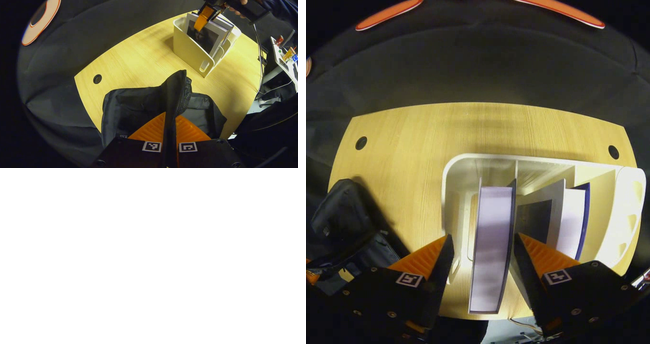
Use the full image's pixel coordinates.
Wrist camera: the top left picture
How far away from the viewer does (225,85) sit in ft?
1.266

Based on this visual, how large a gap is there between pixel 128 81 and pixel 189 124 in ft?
1.333

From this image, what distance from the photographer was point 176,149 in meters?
0.071

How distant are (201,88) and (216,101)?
0.097 m

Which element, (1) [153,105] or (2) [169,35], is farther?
(2) [169,35]

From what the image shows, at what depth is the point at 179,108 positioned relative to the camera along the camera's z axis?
0.451ft

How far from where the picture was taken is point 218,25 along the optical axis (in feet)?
0.721

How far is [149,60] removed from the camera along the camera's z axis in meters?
0.504

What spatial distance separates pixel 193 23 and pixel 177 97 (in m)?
0.334

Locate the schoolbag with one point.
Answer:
(131, 107)

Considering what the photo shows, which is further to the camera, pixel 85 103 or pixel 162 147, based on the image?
pixel 85 103

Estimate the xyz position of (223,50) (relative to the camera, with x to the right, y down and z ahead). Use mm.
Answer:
(287, -146, 303)

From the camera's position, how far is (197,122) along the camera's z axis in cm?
33.6

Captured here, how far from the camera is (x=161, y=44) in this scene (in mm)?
533

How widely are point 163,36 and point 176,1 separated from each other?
1.016 ft

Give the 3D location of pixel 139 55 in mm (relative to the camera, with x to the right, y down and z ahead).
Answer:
(-57, -167, 526)

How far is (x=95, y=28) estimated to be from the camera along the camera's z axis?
1.212ft

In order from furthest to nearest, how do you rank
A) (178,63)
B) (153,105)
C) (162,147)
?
(178,63), (153,105), (162,147)
